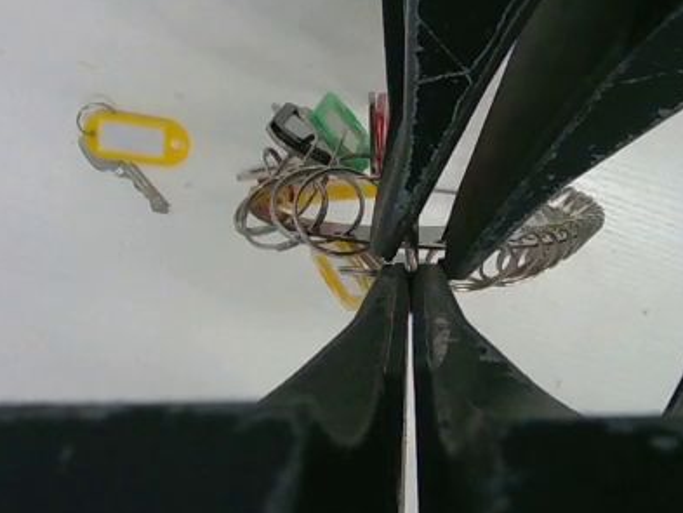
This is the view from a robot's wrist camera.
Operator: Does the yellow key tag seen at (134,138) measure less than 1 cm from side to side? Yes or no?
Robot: No
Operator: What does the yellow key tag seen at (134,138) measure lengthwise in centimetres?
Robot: 4.9 cm
